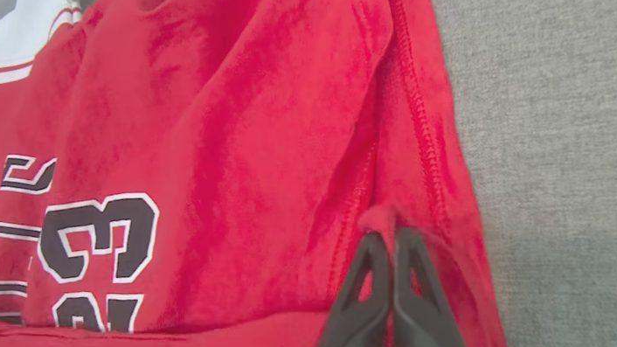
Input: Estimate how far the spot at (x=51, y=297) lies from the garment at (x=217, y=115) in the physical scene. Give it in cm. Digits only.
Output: 13.7
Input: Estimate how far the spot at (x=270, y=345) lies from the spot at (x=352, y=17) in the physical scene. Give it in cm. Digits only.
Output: 12.7
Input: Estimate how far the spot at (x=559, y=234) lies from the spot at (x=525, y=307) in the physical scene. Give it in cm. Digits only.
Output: 2.5
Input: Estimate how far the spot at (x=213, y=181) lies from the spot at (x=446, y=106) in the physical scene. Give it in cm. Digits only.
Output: 9.9
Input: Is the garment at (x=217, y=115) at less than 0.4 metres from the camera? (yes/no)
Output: Yes
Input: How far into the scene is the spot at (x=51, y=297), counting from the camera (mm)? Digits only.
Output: 238
